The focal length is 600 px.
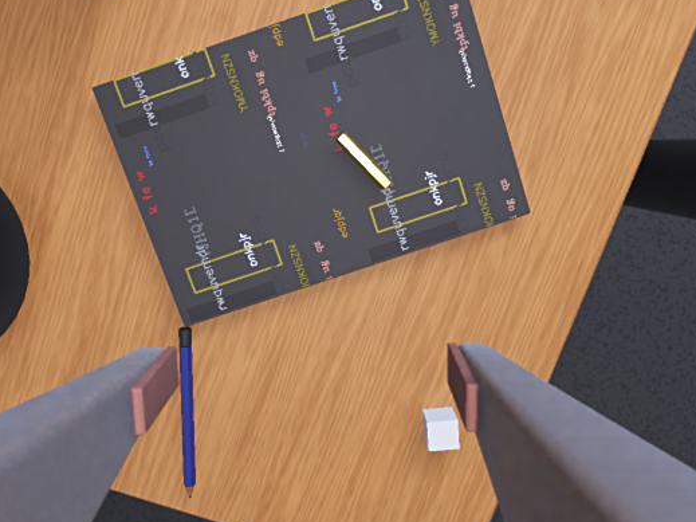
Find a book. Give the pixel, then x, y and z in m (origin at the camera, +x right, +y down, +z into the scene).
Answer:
[275, 157], at (-0.046, -0.065, 0.374)

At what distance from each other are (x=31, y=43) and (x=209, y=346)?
0.225 m

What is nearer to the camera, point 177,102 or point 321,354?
point 177,102

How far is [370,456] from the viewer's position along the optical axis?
0.427 meters

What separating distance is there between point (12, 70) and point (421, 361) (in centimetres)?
32.7

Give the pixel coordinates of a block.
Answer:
(440, 428)

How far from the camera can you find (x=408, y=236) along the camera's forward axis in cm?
38.6

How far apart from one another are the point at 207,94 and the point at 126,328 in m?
0.166

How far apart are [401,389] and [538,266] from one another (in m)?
0.125

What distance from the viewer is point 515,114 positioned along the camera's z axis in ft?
1.260

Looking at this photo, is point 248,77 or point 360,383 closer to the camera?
point 248,77

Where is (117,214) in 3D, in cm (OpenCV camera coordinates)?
(-15.2, -3.1, 39.1)

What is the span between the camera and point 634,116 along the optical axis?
1.265ft

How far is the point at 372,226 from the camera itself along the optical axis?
384 mm

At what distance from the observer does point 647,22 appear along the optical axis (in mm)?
375

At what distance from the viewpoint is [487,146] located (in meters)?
0.376

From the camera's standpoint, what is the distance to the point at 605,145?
0.389 metres

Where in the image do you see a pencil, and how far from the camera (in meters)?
[187, 408], 0.409 meters

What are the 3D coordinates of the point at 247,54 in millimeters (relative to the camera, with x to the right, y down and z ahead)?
(-62, -127, 362)
